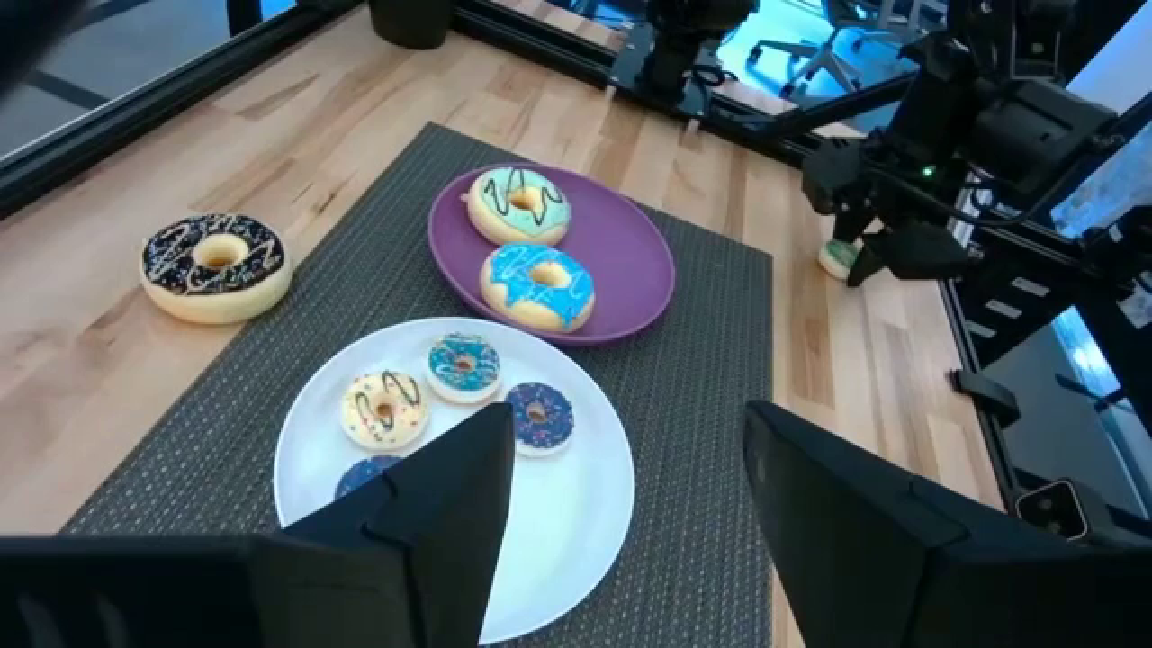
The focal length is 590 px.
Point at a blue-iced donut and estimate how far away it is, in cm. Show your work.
Location: (542, 407)
Opposite edges: (534, 383), (550, 453)
Apparent size = sqrt((550 - 534)^2 + (453 - 383)^2) = 72 px
Real size ≈ 4.7 cm
Distance = focal length * real size / apparent size = 590 * 4.7 / 72 = 38.5 cm
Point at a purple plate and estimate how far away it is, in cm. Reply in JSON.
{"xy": [614, 242], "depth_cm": 51.1}
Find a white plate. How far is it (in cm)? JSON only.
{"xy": [573, 486], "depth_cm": 35.1}
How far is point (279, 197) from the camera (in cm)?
44.1
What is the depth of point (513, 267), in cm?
40.6
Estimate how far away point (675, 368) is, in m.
0.444
